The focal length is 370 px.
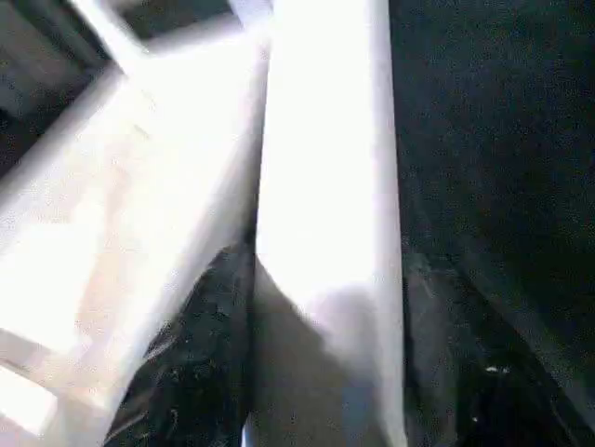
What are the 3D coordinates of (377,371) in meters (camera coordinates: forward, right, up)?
(0.088, 0.019, -0.035)

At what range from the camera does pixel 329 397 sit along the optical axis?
0.285 feet

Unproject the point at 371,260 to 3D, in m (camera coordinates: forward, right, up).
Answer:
(0.092, 0.018, -0.008)

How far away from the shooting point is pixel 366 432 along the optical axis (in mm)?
83

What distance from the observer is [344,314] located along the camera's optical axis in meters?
0.090

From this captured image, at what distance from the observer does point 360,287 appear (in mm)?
91

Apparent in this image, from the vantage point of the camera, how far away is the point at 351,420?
0.085 meters

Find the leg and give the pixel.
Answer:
[324, 232]

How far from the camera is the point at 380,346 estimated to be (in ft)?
0.290

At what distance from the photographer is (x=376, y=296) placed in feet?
0.297

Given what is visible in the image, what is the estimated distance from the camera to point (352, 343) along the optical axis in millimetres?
89
